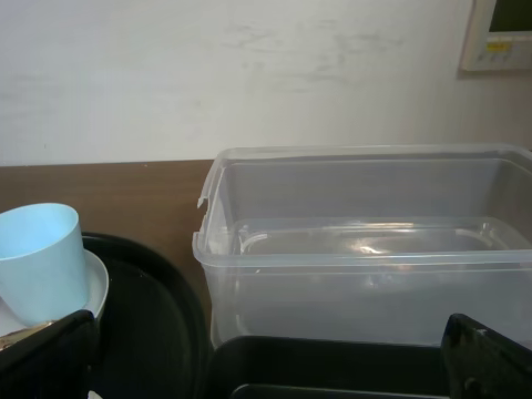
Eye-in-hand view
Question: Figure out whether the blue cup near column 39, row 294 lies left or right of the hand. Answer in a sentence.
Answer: From the hand's current position, the blue cup near column 39, row 294 is to the left.

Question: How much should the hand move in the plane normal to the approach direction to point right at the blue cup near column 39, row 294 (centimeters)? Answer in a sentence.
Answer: In the gripper frame, pointing the fingers straight at the blue cup near column 39, row 294 calls for a shift of 17.2cm left and 10.4cm down.

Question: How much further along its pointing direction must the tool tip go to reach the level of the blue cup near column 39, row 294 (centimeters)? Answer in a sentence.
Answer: Measured along the approach axis, the fingertips are short of the blue cup near column 39, row 294 by 13.9cm.

